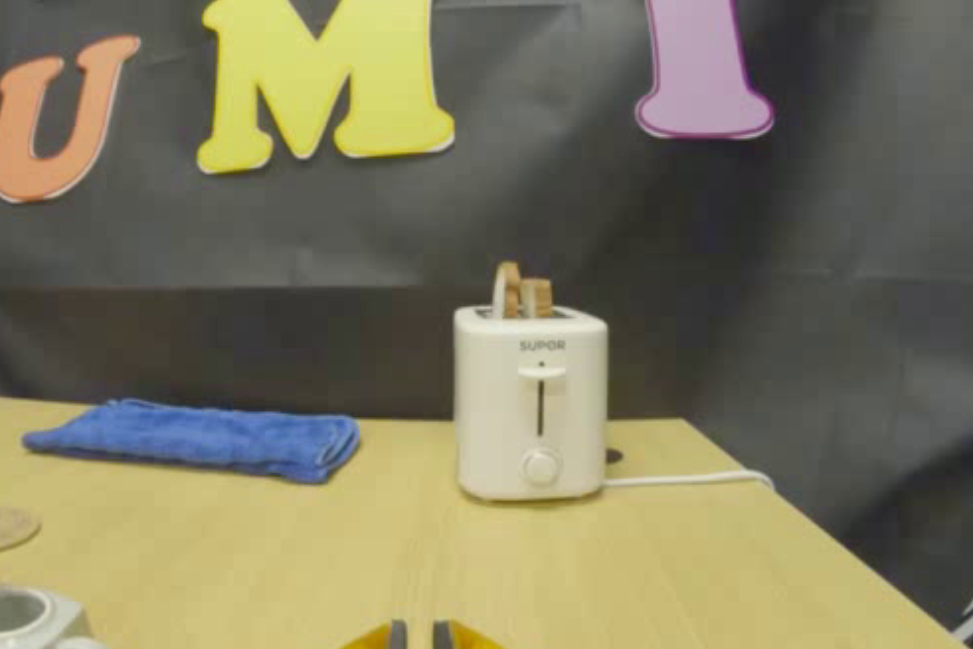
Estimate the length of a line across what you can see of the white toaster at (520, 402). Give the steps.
Physical size ≈ 12.3 cm
Edges: (455, 402), (606, 402)
Size in pixels = 606 - 455 = 151 px
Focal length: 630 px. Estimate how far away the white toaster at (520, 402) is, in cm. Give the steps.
Depth = focal length × physical size / size in pixels = 630 × 12.3 / 151 = 51.3 cm
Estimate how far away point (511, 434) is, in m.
0.502
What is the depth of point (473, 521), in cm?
47.4
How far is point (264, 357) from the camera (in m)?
0.804
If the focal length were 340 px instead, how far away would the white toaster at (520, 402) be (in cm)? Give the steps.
Depth = focal length × physical size / size in pixels = 340 × 12.3 / 151 = 27.7 cm
